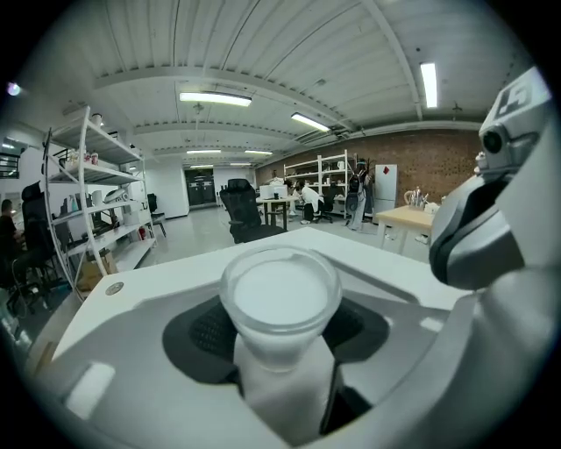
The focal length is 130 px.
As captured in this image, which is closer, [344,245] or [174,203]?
[344,245]

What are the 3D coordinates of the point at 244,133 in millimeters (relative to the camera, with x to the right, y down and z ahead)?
(-993, -2552, 3258)

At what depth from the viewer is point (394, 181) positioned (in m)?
2.279

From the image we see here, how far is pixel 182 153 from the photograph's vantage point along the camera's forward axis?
3859 mm

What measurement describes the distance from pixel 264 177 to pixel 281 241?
5.446 meters

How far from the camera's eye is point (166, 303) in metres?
0.141

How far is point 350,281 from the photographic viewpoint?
0.654ft

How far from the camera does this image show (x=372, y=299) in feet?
0.507

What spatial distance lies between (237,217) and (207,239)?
57.39 inches

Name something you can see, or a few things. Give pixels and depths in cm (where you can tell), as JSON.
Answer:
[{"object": "translucent white cup", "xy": [280, 302]}, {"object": "white table", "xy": [167, 272], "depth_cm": 25.9}, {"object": "black office chair", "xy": [241, 209], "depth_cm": 156.2}]

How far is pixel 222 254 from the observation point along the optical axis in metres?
0.352

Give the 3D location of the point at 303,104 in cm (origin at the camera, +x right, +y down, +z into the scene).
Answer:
(44.6, -225.5, 198.4)

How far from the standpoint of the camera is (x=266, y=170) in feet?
17.568

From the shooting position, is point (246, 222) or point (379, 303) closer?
point (379, 303)

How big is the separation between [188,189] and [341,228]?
247.05 inches

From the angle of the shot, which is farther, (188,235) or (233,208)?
(188,235)

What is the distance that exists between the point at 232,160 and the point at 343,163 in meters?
4.455

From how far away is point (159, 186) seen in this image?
4083mm
